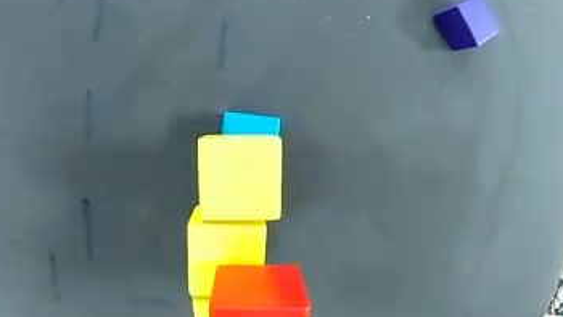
Determine the physical width of the yellow cube at x=238, y=164. Report lengths in cm. A rough figure will do.
Answer: Approx. 3 cm
Need depth of the blue cube at x=235, y=123 from the camera. Report lengths in cm. A rough figure will do.
Answer: Approx. 20 cm
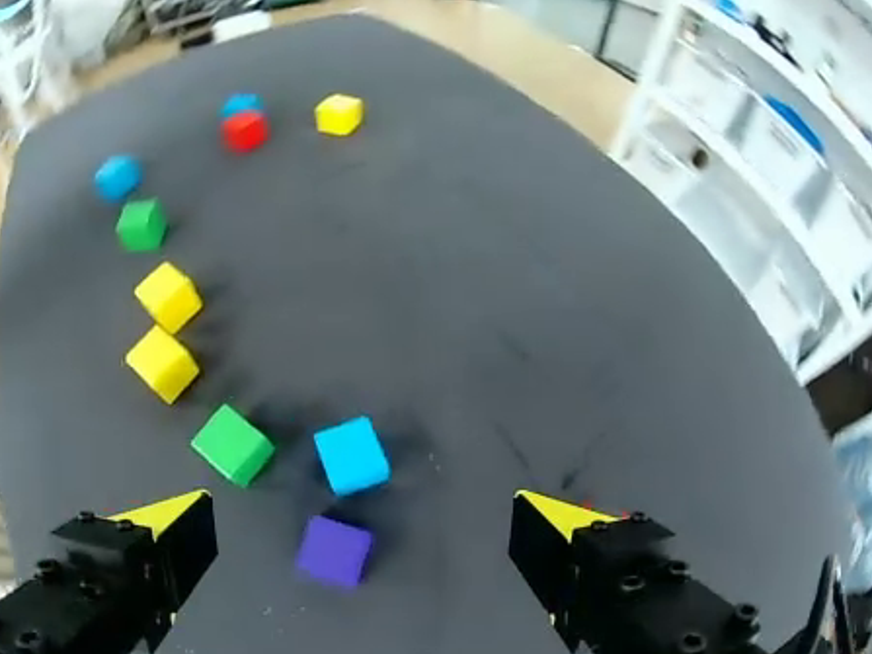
Need depth of the yellow cube at x=158, y=358 from the camera. Report lengths in cm. A rough figure will do.
Answer: Approx. 22 cm
